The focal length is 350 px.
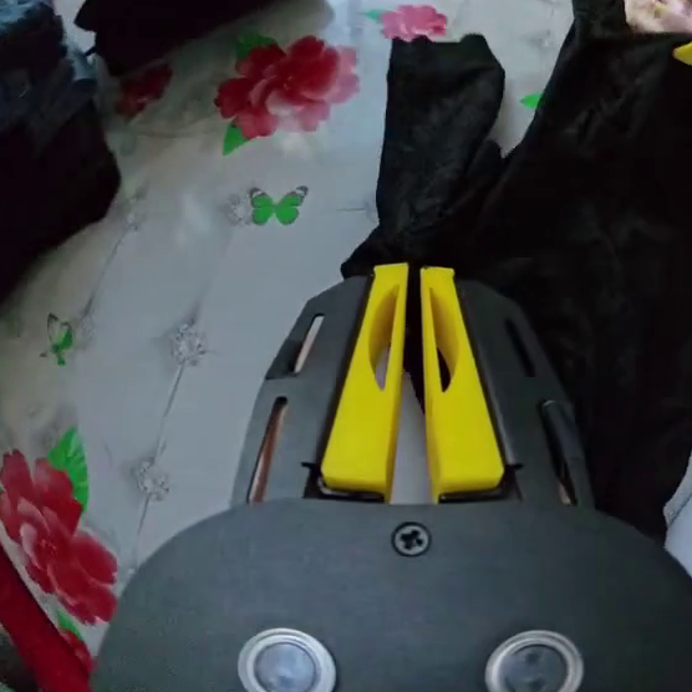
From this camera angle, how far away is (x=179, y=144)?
1.049ft

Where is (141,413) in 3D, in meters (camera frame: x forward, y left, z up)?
(0.304, 0.191, -0.069)

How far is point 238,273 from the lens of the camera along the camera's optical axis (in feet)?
0.988

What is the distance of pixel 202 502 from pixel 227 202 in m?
0.272

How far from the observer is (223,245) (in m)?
0.304

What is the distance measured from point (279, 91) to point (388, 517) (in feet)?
1.307

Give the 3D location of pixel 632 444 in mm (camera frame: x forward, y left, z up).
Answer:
(250, -255, -108)

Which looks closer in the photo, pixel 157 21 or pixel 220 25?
pixel 157 21

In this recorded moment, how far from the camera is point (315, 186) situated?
298 millimetres

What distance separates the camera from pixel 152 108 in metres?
0.330

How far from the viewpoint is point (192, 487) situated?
296 millimetres

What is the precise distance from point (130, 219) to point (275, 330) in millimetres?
204

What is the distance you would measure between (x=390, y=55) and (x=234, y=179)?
223mm

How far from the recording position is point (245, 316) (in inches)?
11.73

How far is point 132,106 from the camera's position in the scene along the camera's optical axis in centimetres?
33.5

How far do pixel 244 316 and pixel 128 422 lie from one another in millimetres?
157

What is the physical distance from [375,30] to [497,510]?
0.470 meters

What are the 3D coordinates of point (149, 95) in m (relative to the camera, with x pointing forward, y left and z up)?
(0.332, 0.265, 0.287)

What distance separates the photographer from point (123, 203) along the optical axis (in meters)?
0.322
